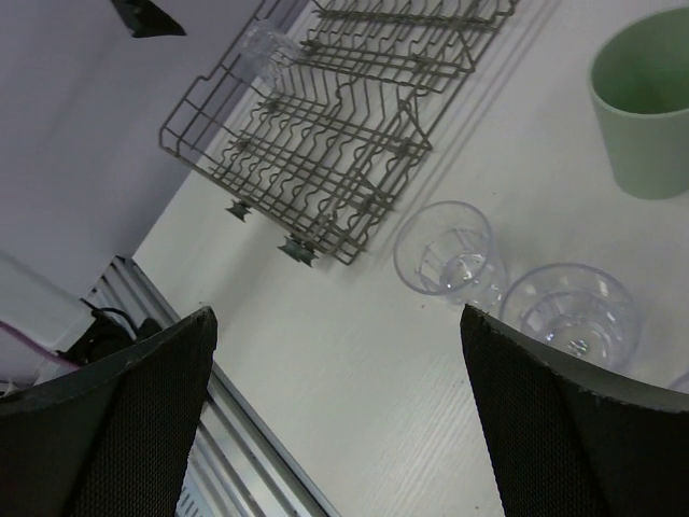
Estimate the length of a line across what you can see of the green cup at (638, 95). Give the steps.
True size ≈ 13.6 cm
Endpoints: (638, 22), (638, 197)
Size in pixels = 197 - 22 = 175 px
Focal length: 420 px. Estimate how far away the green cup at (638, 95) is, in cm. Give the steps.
Depth = focal length * true size / size in pixels = 420 * 13.6 / 175 = 32.6 cm
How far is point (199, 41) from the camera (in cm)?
73.0
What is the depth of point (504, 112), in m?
0.461
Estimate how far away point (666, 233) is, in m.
0.336
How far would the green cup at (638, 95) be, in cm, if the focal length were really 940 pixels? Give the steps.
Depth = focal length * true size / size in pixels = 940 * 13.6 / 175 = 73.1 cm
